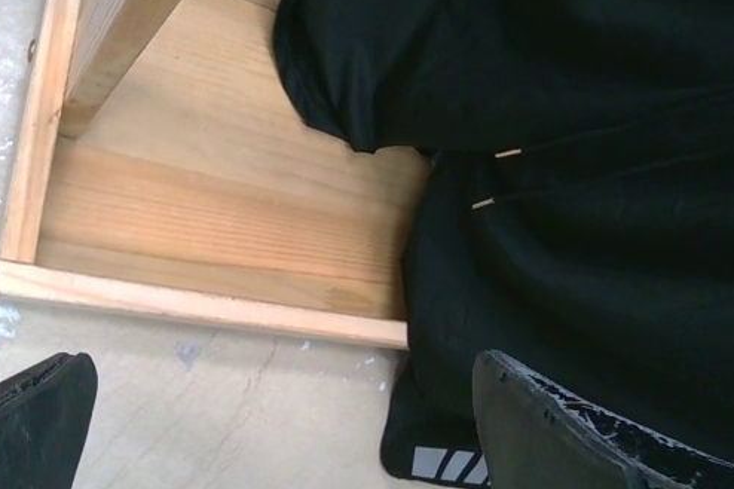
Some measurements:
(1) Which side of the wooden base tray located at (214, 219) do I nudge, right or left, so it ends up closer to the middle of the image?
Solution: left
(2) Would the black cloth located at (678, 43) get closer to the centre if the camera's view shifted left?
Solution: no
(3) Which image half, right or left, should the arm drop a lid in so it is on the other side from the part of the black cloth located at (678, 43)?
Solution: left
